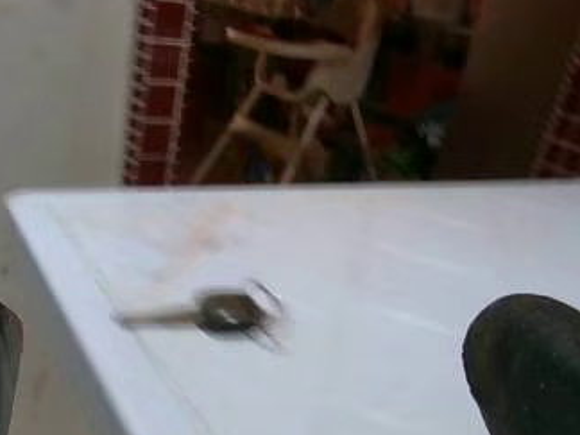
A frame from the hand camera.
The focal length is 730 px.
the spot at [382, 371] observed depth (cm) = 37.1
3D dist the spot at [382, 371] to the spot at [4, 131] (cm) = 66.4
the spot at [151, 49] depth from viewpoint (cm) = 90.2
